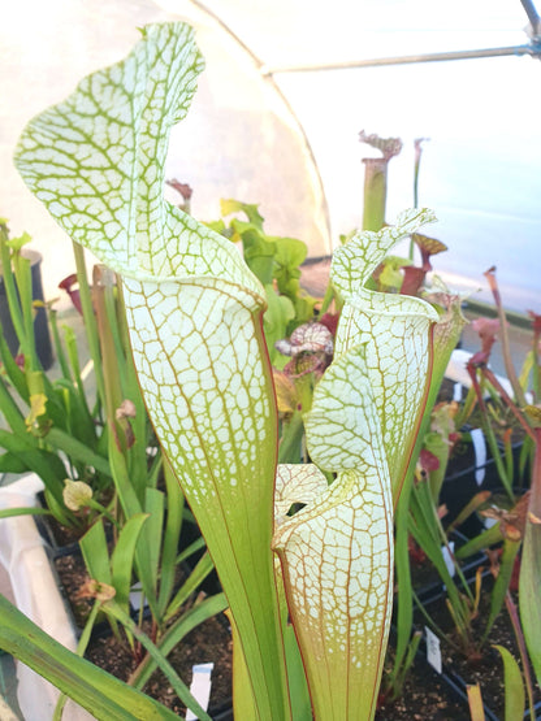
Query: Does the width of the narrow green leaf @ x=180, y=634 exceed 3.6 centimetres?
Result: no
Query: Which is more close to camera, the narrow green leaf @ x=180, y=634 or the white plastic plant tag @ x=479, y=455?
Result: the narrow green leaf
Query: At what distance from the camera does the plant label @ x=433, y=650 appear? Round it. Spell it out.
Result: ninety-two centimetres
